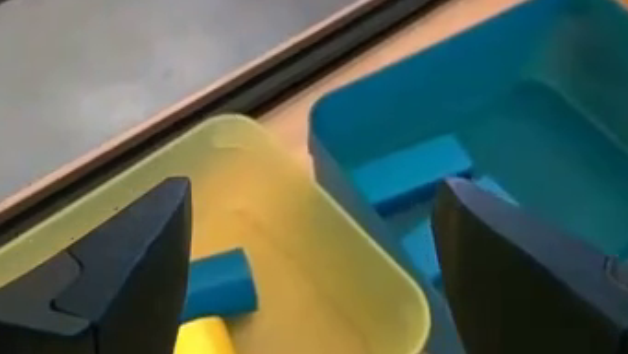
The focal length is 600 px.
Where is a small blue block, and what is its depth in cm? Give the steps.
Pixel: (221, 286)
Endpoints: (208, 256), (220, 316)
Span in pixels = √((220 − 208)² + (316 − 256)²) = 61 px
Physical span ≈ 2.6 cm
Distance = focal length × physical span / span in pixels = 600 × 2.6 / 61 = 25.6 cm
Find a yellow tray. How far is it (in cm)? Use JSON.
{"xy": [336, 330], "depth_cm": 27.4}
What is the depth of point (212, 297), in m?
0.255
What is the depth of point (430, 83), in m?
0.312
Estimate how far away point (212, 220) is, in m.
0.309
